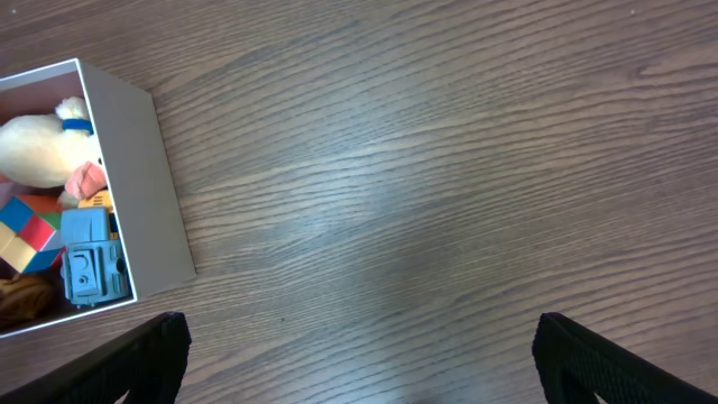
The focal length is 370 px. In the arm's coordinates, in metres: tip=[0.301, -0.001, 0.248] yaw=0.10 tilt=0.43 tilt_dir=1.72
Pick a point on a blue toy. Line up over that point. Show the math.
Blue toy: at (95, 278)
Spot straight below the gripper: (363, 237)
Error right in the picture ≈ -0.216 m
Error up in the picture ≈ -0.030 m
Picture right, in the arm's axes = (cos(yaw), sin(yaw)) = (cos(0.10), sin(0.10)) = (0.995, 0.100)
Picture up, in the arm's axes = (-sin(yaw), cos(yaw)) = (-0.100, 0.995)
Move = error right × picture right + error up × picture up = -0.216 × (0.995, 0.100) + (-0.030) × (-0.100, 0.995) = (-0.212, -0.051) m
Goal = tip + move = (0.301, -0.001) + (-0.212, -0.051) = (0.089, -0.052) m
Distance to move = √((-0.212)² + (-0.051)²) = 0.218 m
Already lined up (within 0.02 m)? 0.218 ≥ 0.02, so no
